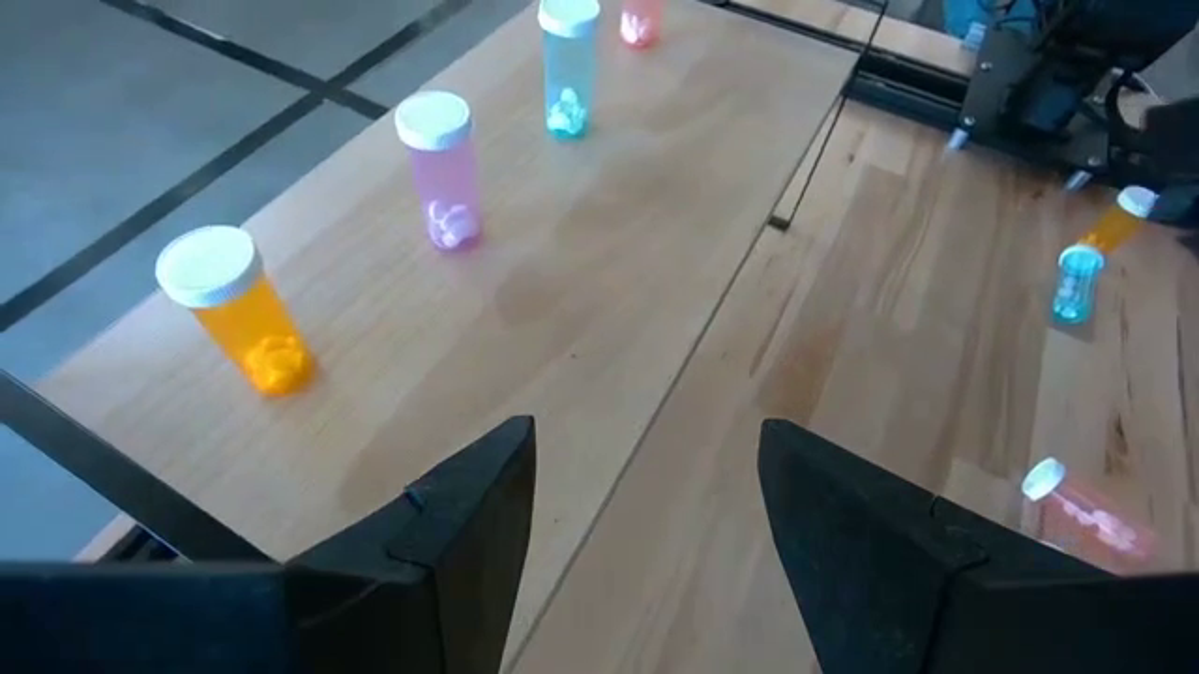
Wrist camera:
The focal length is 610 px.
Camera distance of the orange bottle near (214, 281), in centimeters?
16.8 centimeters

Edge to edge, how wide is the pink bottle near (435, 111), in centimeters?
2.3 centimeters

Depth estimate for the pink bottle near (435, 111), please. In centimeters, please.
21.6 centimeters

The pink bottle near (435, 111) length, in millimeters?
63 millimeters

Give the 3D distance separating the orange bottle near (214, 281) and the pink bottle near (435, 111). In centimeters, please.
9.5 centimeters

